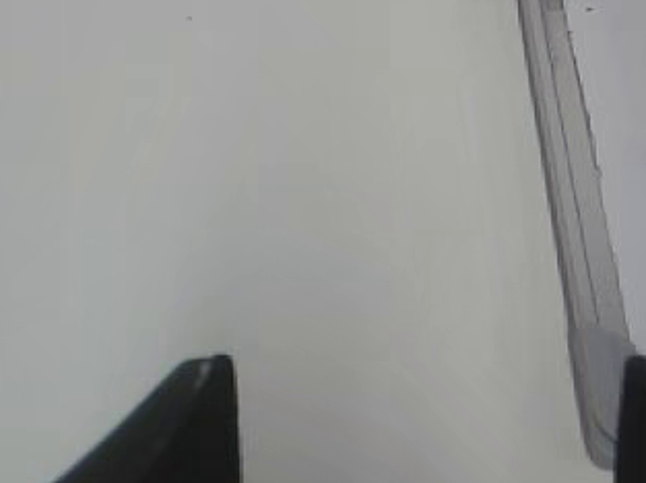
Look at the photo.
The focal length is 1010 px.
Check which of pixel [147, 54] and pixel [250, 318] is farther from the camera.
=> pixel [147, 54]
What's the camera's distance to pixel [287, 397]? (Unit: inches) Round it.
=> 14 in
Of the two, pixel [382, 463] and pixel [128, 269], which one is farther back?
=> pixel [128, 269]
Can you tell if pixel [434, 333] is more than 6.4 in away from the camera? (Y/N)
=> Y
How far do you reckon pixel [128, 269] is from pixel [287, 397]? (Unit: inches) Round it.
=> 3 in
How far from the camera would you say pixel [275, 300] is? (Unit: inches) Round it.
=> 15 in
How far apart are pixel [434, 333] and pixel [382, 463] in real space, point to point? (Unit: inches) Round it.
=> 2 in
